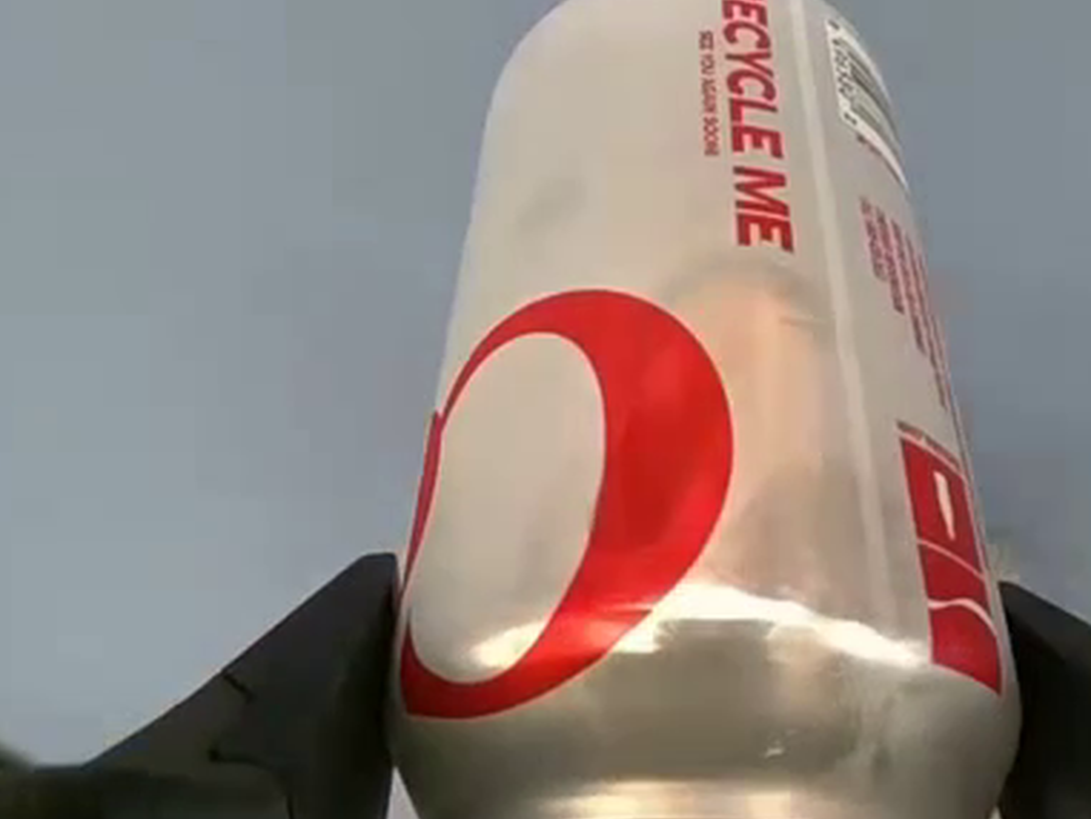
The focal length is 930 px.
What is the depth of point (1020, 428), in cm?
20.7
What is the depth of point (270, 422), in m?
0.239
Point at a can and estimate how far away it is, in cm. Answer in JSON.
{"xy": [705, 705], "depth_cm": 7.5}
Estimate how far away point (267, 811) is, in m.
0.073
